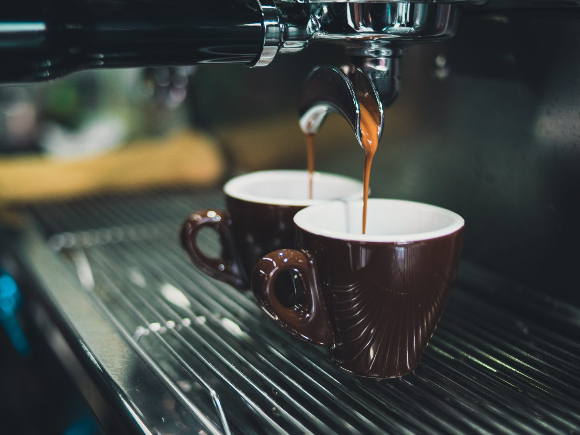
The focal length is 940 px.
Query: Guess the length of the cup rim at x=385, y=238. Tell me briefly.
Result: Around 0.066 m long.
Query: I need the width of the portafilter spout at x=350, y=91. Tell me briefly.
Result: Roughly 0.044 m.
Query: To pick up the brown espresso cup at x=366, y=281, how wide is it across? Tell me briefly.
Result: Probably around 0.071 m.
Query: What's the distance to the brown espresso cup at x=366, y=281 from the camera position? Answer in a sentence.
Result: The depth is 0.355 m.
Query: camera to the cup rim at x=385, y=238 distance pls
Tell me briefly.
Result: 0.350 m, roughly.
